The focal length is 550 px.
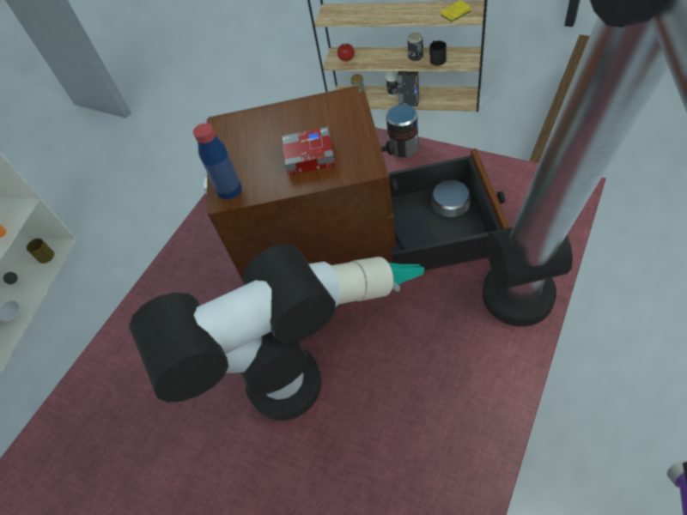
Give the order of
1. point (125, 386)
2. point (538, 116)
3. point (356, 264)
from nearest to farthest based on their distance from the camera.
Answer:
point (356, 264)
point (125, 386)
point (538, 116)

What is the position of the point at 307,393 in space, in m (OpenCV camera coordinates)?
(-0.065, 0.248, 1.009)

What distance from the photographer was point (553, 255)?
91.9cm

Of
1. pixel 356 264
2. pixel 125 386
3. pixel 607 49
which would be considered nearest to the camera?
pixel 607 49

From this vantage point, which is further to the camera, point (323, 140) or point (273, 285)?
point (323, 140)

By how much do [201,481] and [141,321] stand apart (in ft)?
1.19

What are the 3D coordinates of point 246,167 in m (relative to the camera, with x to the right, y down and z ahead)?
(-0.167, -0.156, 0.960)

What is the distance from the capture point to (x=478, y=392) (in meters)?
1.00

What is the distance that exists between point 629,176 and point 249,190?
193.5 cm

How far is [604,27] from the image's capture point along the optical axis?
0.51 meters

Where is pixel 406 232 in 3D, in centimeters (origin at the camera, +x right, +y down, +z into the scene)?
(13.8, -5.5, 121.1)

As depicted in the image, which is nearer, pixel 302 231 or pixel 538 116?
pixel 302 231

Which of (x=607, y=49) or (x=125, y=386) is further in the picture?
(x=125, y=386)

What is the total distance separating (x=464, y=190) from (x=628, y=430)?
3.461 ft

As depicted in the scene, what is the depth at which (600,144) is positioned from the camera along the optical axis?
61.8 cm

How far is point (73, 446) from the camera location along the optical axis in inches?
41.29

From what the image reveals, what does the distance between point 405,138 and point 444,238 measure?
275mm

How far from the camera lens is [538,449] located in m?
1.73

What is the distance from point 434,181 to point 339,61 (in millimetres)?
1587

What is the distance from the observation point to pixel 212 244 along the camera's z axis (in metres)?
1.29

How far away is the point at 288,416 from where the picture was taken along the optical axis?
3.292ft

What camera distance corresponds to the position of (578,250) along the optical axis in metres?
1.15

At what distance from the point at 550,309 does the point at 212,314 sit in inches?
25.02
